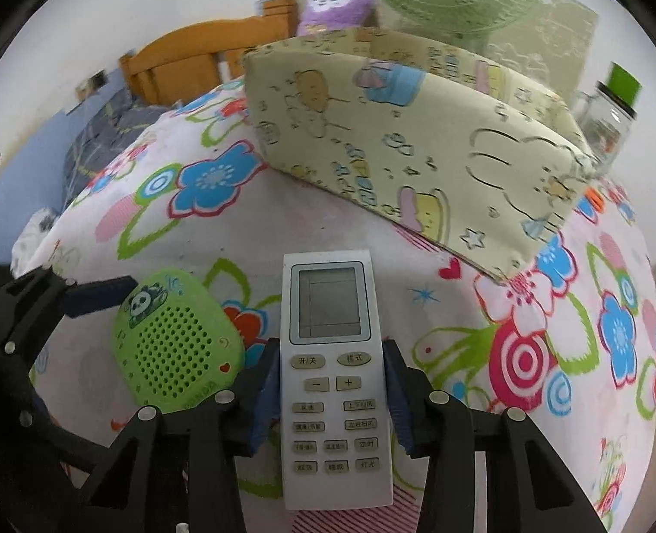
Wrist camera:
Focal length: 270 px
Input: At what distance from the camera does pixel (x=130, y=236) appear?
Output: about 17.5 cm
Input: Distance from pixel (x=112, y=320) to pixel (x=492, y=479)?
Output: about 21.9 cm
Input: Which of pixel (x=112, y=320) or pixel (x=492, y=479) is the shorter distance from the camera?
Output: pixel (x=492, y=479)
Input: Work out how far pixel (x=329, y=248) is from the camera's viewpoint.
Output: about 15.7 cm
Input: What's the camera's distance to pixel (x=181, y=188)?
Output: about 19.9 cm
Input: Is it the case that pixel (x=375, y=271) is closer to the camera than pixel (x=358, y=369)?
Output: no
